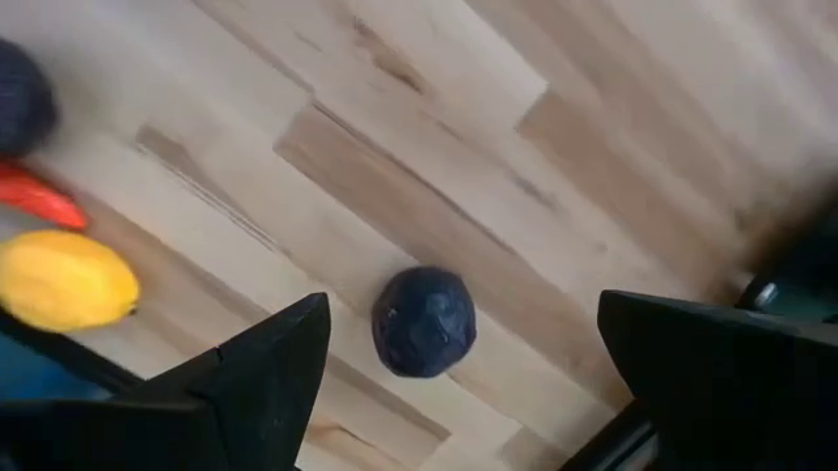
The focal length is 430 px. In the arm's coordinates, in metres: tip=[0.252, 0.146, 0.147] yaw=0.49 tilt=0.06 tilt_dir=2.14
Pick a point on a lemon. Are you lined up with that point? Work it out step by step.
Lemon: at (68, 281)
Spot straight below the gripper: (445, 189)
Error right in the picture ≈ -0.206 m
Error up in the picture ≈ -0.041 m
Picture right, in the arm's axes = (cos(yaw), sin(yaw)) = (cos(0.49), sin(0.49)) = (0.882, 0.471)
Picture up, in the arm's axes = (-sin(yaw), cos(yaw)) = (-0.471, 0.882)
Move = error right × picture right + error up × picture up = -0.206 × (0.882, 0.471) + (-0.041) × (-0.471, 0.882) = (-0.162, -0.133) m
Goal = tip + move = (0.252, 0.146) + (-0.162, -0.133) = (0.090, 0.013) m
Length of the move = √((-0.162)² + (-0.133)²) = 0.210 m
Lined up (within 0.02 m)? 0.210 ≥ 0.02, so no
